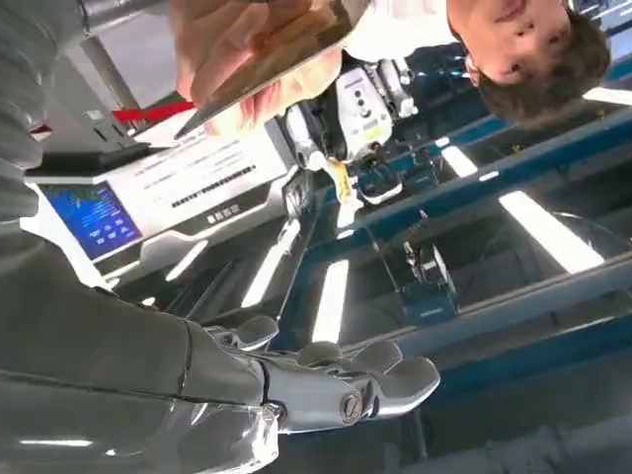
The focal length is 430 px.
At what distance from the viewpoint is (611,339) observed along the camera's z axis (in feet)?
6.27

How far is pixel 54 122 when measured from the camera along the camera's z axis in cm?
120.5

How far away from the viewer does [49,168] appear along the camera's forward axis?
1158mm

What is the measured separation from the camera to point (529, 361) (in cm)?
201.1

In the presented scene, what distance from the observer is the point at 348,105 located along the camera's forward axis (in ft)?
6.17

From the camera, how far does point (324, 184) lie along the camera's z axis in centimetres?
687.0

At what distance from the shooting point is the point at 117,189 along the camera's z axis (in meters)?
7.60
